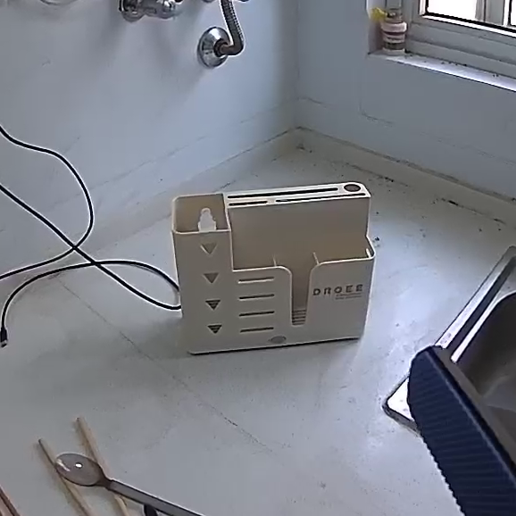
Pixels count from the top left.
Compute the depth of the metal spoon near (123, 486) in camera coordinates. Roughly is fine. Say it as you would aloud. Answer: Forty-seven centimetres
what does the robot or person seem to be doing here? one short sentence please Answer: it looks like utensils are being put away in a holder on the counter.
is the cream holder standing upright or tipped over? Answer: standing upright
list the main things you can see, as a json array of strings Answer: ["cream utensil holder", "spoon", "chopsticks", "black cable", "metal sink", "white counter", "wall pipe fittings", "window", "small bottle or jar on the windowsill", "dark blue ridged gripper finger"]
